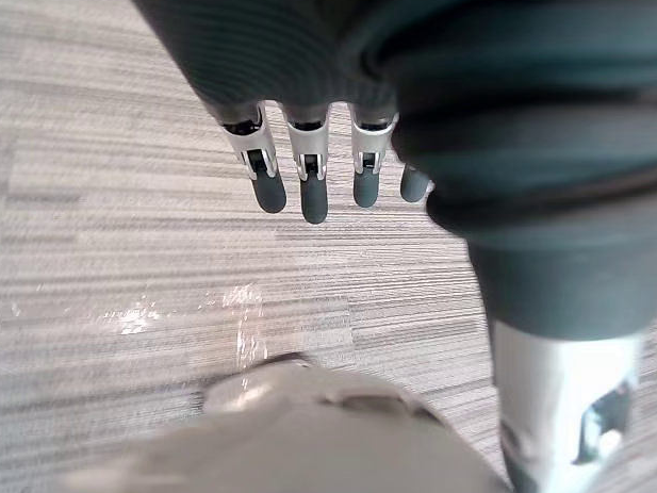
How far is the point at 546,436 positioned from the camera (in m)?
0.048

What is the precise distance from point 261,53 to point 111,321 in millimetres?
524

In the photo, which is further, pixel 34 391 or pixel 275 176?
pixel 34 391

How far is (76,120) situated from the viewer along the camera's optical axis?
529 millimetres

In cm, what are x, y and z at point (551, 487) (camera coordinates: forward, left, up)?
(7.1, -5.1, -5.5)

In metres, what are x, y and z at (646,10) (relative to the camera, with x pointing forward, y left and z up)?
(0.036, -0.036, 0.027)

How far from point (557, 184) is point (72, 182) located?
0.629 m

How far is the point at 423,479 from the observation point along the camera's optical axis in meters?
0.135

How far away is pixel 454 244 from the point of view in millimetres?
724

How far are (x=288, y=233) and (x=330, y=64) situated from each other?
0.532 meters

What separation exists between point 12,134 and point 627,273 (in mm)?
706

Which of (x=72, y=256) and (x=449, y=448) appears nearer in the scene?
(x=449, y=448)

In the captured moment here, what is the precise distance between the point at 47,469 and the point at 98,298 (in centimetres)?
22.0

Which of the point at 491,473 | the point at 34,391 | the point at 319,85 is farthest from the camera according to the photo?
the point at 34,391

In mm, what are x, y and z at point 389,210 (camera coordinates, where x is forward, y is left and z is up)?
(689, -130, 78)

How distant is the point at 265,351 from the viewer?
523 millimetres

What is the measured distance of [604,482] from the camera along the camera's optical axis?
2.226ft

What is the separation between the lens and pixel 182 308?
503mm

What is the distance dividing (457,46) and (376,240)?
0.617m

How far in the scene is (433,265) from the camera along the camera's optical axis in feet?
2.259

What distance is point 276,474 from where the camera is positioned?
16.6 centimetres

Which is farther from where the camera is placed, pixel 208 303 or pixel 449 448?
pixel 208 303

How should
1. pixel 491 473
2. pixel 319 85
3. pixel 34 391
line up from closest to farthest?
pixel 319 85
pixel 491 473
pixel 34 391
